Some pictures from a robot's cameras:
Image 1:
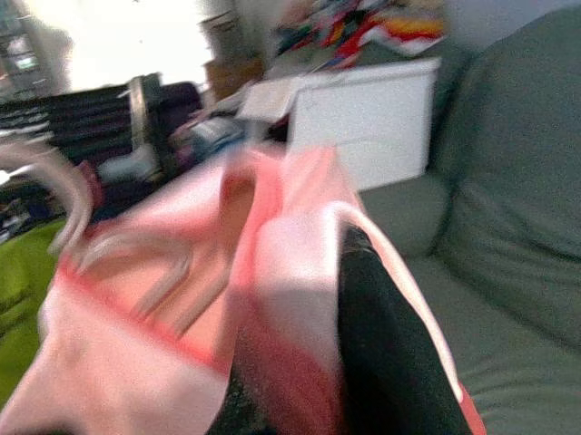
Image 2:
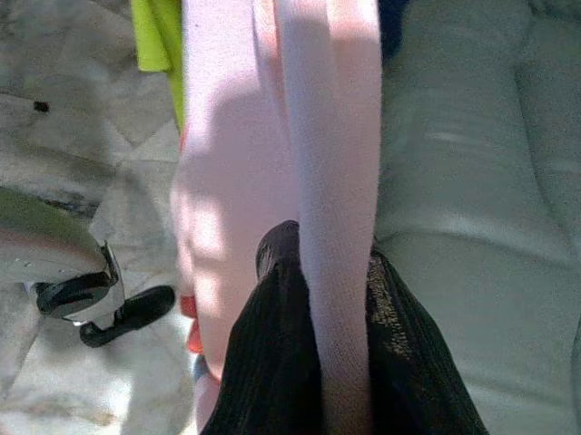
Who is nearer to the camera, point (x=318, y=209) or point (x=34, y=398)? Point (x=318, y=209).
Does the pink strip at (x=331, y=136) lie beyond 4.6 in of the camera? No.
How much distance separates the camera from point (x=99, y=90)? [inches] 39.5 in.
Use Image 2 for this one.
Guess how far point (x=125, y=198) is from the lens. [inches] 33.4 in.
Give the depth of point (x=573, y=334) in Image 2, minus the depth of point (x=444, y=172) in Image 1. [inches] -20.3 in.
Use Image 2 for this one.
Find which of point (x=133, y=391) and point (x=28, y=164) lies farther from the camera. Point (x=28, y=164).
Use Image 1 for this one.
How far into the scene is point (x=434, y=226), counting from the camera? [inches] 34.0 in.
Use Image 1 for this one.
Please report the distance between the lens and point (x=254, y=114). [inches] 35.5 in.
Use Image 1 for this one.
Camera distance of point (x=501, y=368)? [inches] 22.9 in.
